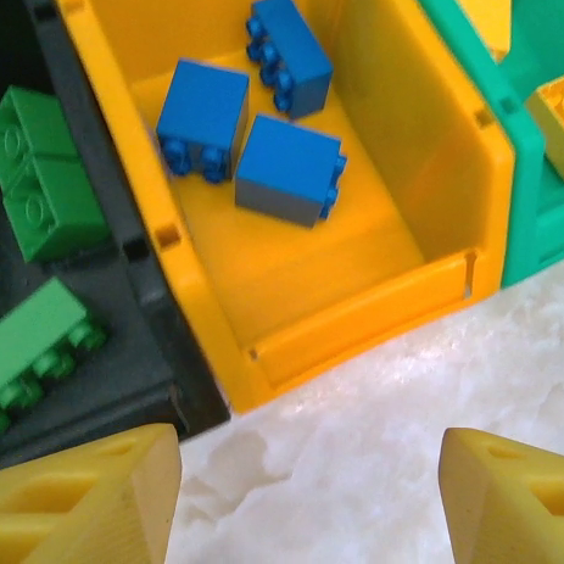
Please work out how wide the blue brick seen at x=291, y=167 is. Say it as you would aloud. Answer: Four centimetres.
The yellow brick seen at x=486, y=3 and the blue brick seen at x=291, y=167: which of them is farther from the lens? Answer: The yellow brick.
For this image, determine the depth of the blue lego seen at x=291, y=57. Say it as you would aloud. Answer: Twenty-two centimetres.
